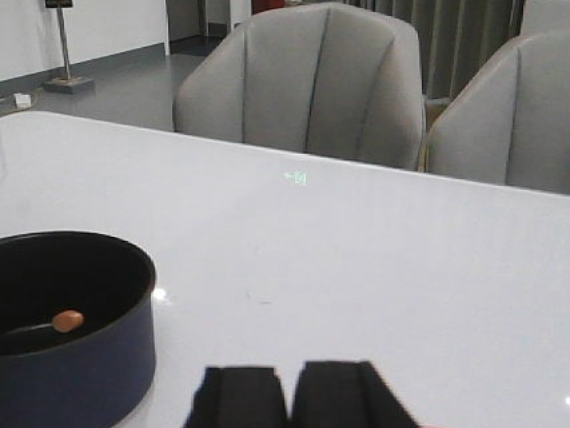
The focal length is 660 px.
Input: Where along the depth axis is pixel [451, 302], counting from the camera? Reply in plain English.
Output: The camera sees pixel [451, 302] at a depth of 60.0 centimeters.
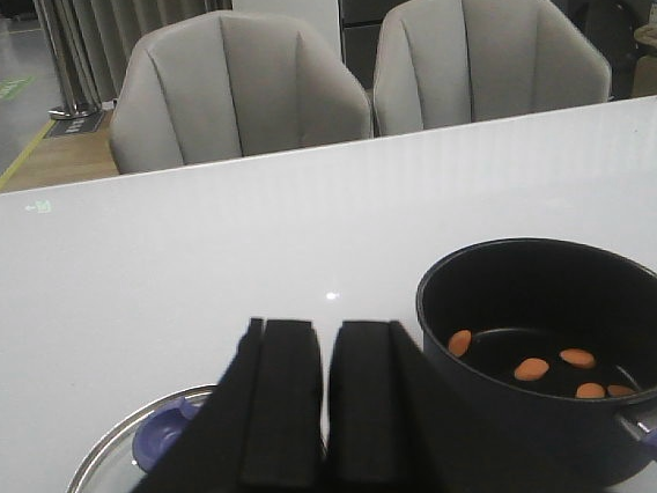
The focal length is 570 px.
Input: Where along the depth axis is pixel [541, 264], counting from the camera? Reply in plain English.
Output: The camera sees pixel [541, 264] at a depth of 44.1 centimeters.
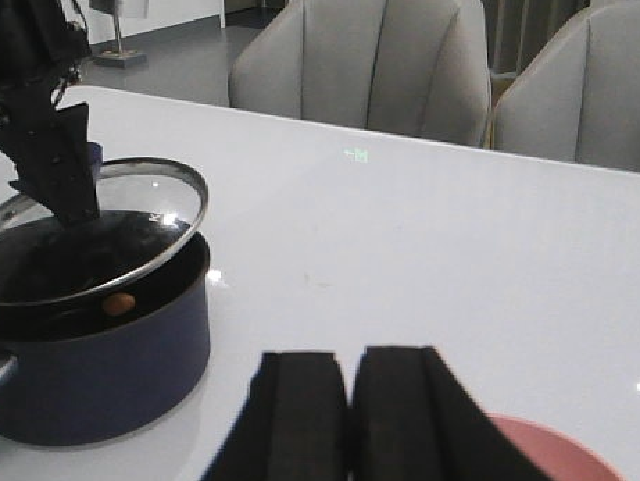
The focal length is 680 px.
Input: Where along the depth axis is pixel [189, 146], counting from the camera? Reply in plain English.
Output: The camera sees pixel [189, 146] at a depth of 91.4 centimeters.
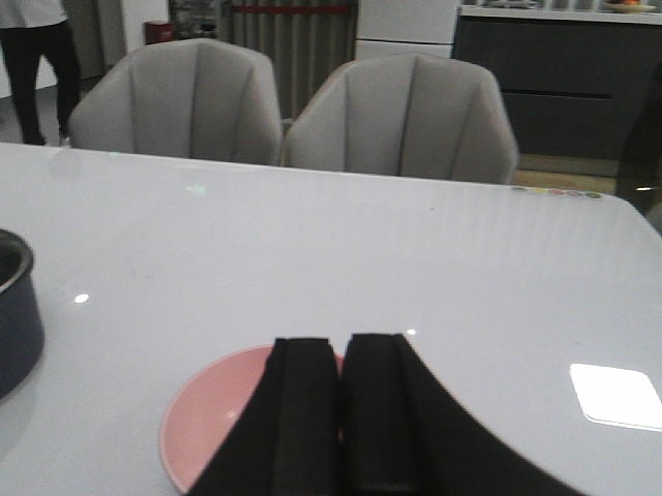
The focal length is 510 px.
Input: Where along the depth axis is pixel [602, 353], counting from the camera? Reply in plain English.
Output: The camera sees pixel [602, 353] at a depth of 46.4 centimeters.
